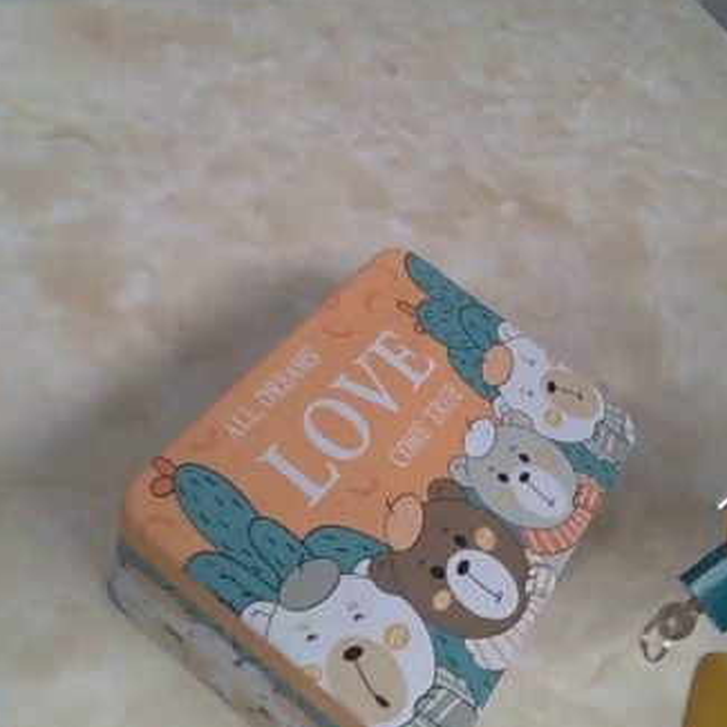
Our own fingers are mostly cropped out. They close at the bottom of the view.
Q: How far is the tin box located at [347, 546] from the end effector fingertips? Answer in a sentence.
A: Right now, the tin box located at [347, 546] is 194 millimetres from the gripper tips.
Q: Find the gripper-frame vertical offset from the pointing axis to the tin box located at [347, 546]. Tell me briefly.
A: You'd move 104 millimetres down.
